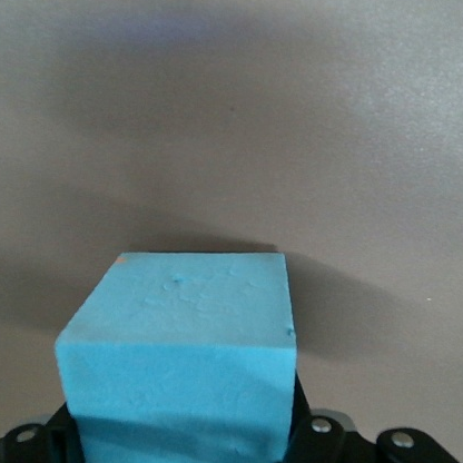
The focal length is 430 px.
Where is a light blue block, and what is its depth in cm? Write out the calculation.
Location: (176, 356)
Endpoints: (60, 371), (294, 371)
Apparent span = 294 - 60 = 234 px
Real span: about 6.0 cm
Depth = focal length * real span / apparent span = 430 * 6.0 / 234 = 11.0 cm
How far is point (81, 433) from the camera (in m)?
0.120
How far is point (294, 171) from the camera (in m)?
0.151
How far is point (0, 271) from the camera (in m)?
0.184
